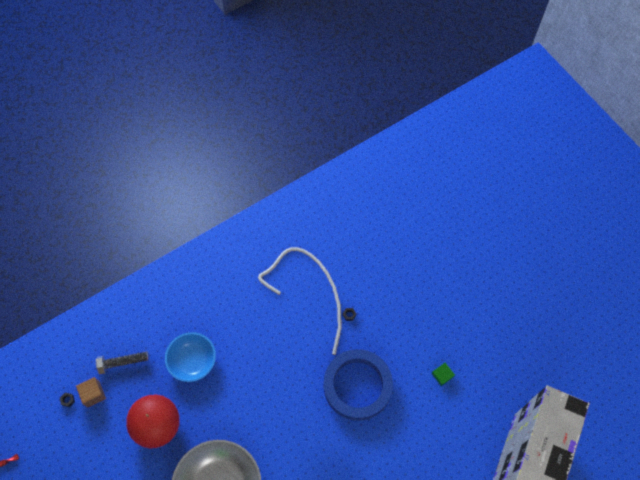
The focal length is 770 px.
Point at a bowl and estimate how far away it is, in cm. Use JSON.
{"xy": [190, 357], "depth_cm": 120.8}
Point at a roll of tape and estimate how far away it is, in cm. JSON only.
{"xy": [367, 360], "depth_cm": 118.4}
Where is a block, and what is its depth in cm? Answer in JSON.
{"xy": [443, 374], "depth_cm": 118.5}
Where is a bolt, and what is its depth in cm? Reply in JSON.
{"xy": [120, 361], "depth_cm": 119.1}
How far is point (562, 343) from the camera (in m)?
1.219
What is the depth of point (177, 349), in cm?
120.7
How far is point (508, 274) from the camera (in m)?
1.268
